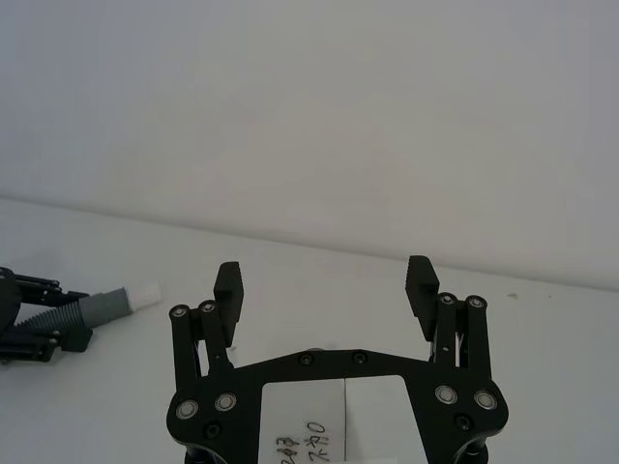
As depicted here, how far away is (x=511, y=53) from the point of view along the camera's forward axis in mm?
306

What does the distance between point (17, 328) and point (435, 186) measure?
0.369m

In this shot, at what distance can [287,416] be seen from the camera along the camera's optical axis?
0.103 metres

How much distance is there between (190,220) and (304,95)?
0.704 feet

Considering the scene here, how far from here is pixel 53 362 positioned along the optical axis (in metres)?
0.285

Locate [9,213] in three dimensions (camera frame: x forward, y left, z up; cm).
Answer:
(45.5, 36.6, 2.3)

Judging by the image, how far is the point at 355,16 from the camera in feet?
1.037

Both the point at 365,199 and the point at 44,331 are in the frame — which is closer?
the point at 44,331

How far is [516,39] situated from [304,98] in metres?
0.184

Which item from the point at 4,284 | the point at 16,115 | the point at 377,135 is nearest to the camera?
the point at 4,284

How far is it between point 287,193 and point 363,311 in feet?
0.511

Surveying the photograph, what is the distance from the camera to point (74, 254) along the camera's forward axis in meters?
0.394

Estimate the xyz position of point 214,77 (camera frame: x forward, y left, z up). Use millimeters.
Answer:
(374, 96, 153)

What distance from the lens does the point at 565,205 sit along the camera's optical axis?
0.356 meters

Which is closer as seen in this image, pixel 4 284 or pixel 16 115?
pixel 4 284

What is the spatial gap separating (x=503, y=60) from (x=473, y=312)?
257 millimetres

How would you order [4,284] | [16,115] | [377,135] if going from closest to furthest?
[4,284], [377,135], [16,115]

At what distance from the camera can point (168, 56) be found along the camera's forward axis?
0.375m

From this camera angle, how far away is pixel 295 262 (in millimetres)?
401

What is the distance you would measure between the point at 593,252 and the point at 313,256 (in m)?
0.279

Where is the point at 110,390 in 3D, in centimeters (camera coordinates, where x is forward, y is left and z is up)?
(26.8, 14.3, -11.3)

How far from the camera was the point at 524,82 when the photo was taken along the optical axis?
12.36 inches

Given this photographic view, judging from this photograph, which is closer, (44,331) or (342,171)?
(44,331)
